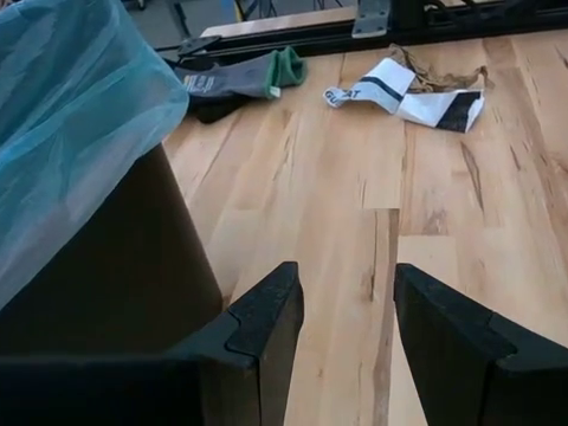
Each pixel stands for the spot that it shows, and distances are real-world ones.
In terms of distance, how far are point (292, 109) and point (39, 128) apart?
15.02 inches

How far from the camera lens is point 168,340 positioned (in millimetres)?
259

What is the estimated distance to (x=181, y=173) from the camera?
46.6 centimetres

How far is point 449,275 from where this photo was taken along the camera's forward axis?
0.28 metres

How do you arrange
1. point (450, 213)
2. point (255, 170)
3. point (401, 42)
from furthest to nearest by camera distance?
point (401, 42), point (255, 170), point (450, 213)

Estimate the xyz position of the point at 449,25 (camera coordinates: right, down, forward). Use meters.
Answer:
(0.230, -0.262, 0.518)

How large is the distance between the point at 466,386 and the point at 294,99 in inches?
19.21

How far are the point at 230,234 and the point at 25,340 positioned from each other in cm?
21.2

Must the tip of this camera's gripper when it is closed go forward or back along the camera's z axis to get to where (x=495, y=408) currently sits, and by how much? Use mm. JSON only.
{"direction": "back", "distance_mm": 52}

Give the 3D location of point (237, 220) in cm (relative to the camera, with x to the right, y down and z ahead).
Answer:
(-4.5, 0.8, 38.4)

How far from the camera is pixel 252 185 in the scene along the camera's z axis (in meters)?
0.41

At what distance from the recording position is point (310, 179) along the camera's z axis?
0.40 metres

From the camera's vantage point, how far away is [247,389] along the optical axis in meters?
0.05

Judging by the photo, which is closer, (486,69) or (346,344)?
(346,344)

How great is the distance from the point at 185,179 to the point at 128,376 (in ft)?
1.43

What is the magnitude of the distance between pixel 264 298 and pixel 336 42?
1.861 ft

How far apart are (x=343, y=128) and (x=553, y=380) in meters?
0.42

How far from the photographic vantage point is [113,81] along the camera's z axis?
0.17 m

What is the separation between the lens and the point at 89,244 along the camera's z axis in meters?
0.18

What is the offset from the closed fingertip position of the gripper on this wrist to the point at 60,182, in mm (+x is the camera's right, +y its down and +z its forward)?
(-107, -32, 50)

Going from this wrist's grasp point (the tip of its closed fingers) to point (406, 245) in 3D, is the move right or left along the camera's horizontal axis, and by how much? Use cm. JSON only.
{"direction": "right", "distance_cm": 8.2}

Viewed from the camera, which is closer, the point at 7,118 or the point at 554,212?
the point at 7,118

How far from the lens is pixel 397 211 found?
0.34 m

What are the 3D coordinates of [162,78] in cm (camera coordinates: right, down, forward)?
(-5.9, -6.6, 19.4)

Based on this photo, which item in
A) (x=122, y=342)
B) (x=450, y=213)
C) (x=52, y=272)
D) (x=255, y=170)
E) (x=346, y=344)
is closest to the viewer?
(x=52, y=272)

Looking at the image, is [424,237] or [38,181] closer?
[38,181]

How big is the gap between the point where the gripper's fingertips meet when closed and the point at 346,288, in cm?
19.6
